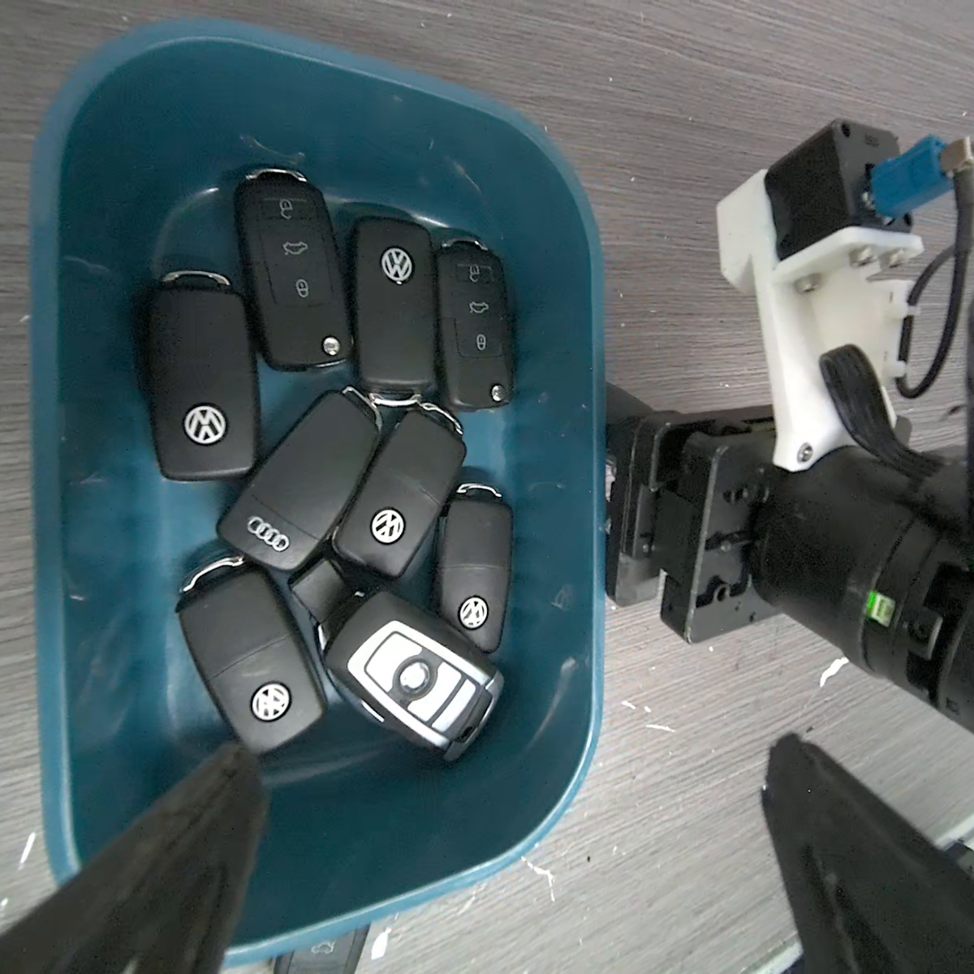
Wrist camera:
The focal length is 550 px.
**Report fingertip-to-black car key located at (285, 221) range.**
184 mm

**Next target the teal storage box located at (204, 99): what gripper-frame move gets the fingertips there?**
left 90 mm, up 108 mm, forward 131 mm

